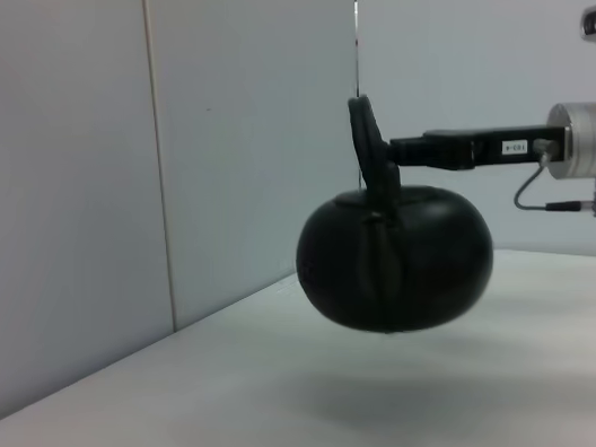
| camera-nearest of the spot at pixel (41, 123) and the pot located at (395, 257) | the pot located at (395, 257) |
| the spot at pixel (326, 70) range from camera | 88 cm |
| the spot at pixel (546, 373) depth | 53 cm |
| depth order the spot at pixel (513, 421) vs the spot at pixel (437, 338) - farther | the spot at pixel (437, 338) |
| the spot at pixel (25, 89) camera distance | 50 cm |
| the spot at pixel (313, 196) ↔ the spot at pixel (326, 70) distance | 16 cm |
| distance camera to the spot at pixel (313, 196) | 87 cm |
